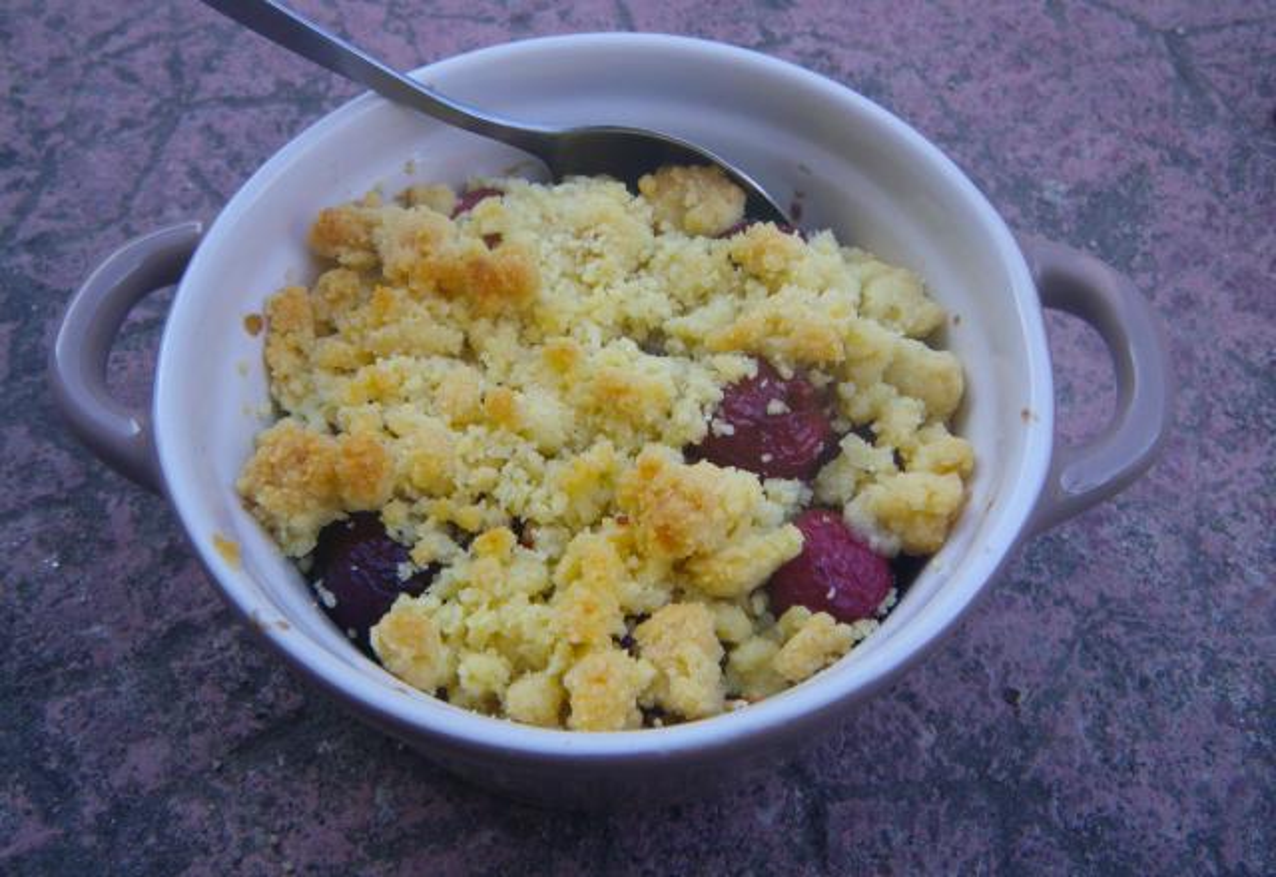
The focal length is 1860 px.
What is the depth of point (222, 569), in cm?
22.1
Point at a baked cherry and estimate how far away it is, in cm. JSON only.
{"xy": [768, 427], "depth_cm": 24.1}
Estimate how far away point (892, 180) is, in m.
0.261
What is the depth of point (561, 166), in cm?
27.4
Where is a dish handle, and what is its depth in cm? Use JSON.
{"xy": [1131, 369], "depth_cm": 24.1}
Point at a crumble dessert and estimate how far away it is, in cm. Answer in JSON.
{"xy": [603, 443], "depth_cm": 23.9}
